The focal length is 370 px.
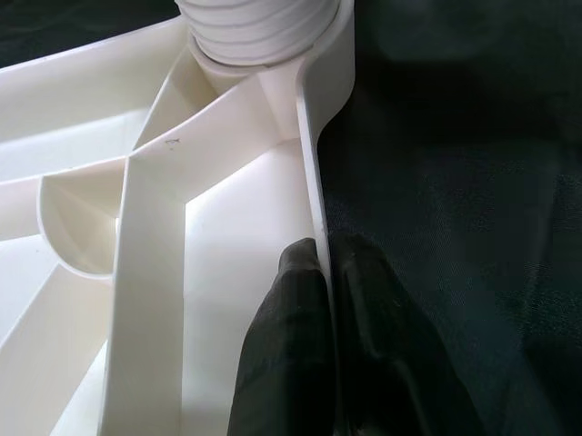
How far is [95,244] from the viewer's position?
134 millimetres

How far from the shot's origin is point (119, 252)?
0.364ft

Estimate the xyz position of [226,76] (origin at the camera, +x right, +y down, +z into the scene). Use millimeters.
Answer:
(-22, -48, 125)

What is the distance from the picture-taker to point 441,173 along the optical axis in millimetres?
130

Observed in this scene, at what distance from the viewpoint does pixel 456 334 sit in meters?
0.111

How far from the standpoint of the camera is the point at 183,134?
0.127 metres

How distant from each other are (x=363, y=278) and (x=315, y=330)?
14 millimetres

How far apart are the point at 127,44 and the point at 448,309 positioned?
16.4cm

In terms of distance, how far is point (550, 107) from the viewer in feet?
0.442

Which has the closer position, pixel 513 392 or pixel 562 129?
pixel 513 392

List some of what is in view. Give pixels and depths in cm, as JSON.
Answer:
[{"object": "threaded corner socket", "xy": [259, 28], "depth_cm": 10.5}]

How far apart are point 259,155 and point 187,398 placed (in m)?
0.089

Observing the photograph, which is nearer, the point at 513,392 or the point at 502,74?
the point at 513,392

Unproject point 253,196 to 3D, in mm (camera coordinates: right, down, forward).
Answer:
(-15, -8, 141)

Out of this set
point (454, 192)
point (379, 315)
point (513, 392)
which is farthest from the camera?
point (454, 192)

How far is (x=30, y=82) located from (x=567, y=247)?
230 mm

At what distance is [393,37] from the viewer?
0.520 feet

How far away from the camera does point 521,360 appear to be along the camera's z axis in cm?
10.6
